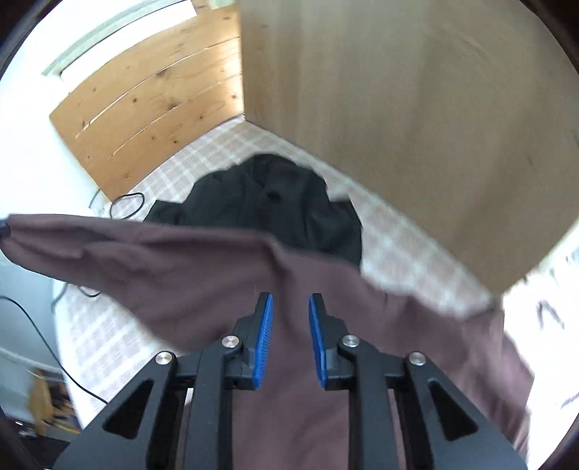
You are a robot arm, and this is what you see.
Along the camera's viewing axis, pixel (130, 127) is 32.3 centimetres out.
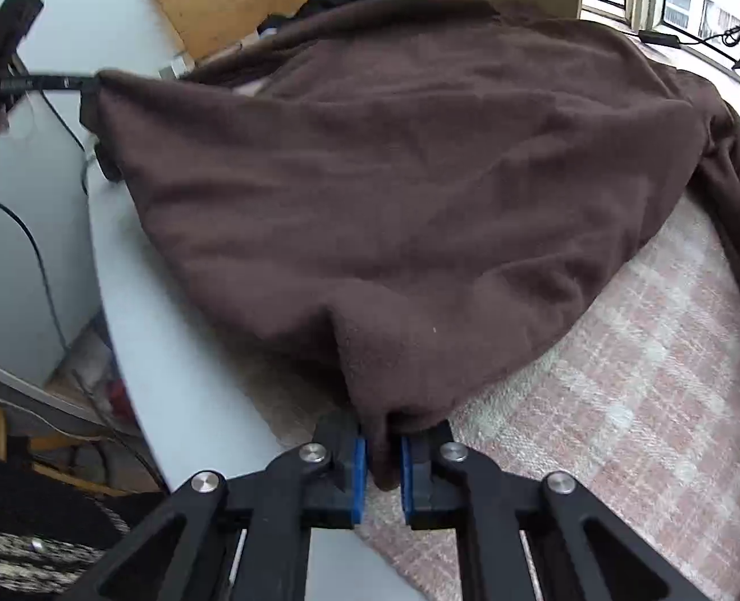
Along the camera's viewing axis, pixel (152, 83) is 18.1 centimetres out.
